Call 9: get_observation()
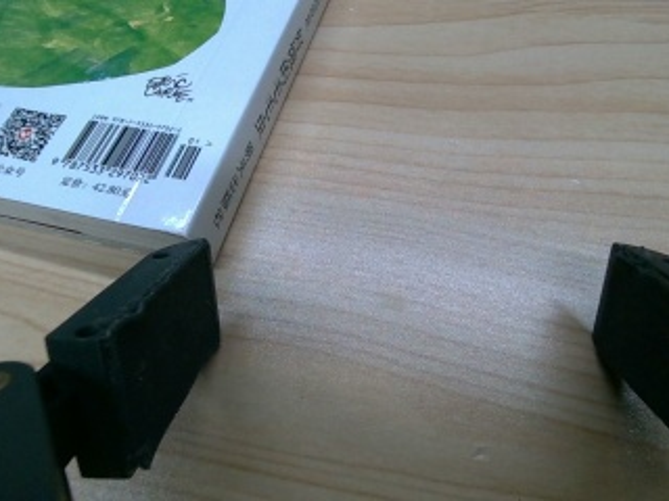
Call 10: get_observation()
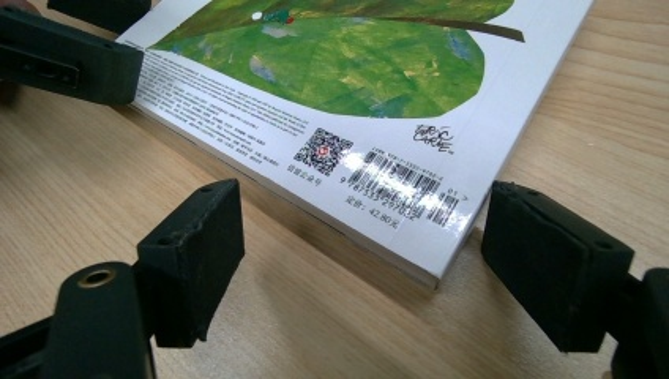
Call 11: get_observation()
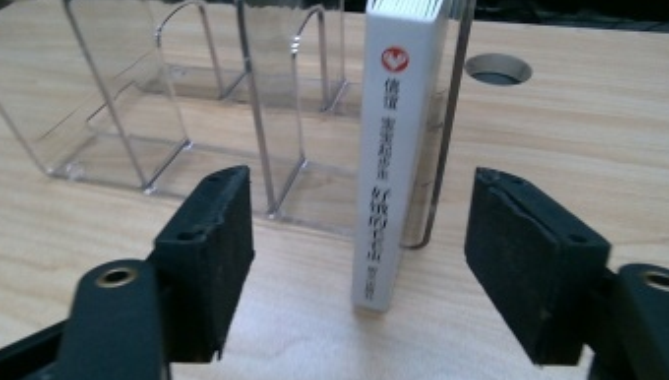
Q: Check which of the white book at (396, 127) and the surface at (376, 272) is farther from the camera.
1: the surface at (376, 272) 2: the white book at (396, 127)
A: 1: the surface at (376, 272)
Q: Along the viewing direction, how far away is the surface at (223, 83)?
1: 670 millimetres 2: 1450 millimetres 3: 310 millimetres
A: 3: 310 millimetres
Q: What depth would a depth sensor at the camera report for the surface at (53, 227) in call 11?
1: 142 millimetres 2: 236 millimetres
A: 2: 236 millimetres
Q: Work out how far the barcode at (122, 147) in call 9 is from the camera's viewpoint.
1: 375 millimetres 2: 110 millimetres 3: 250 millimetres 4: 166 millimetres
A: 2: 110 millimetres
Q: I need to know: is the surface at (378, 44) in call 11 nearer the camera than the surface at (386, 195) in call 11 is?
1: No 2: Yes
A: 2: Yes
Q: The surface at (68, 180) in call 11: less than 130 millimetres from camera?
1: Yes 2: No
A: 2: No
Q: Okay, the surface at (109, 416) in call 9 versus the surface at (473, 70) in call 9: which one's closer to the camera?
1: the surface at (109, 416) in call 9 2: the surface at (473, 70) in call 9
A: 1: the surface at (109, 416) in call 9
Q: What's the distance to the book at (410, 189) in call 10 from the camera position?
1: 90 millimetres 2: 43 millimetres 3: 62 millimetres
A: 1: 90 millimetres
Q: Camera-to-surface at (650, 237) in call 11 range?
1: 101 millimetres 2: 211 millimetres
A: 2: 211 millimetres
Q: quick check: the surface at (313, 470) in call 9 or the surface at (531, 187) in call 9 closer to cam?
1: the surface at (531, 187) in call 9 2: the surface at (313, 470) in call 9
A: 2: the surface at (313, 470) in call 9
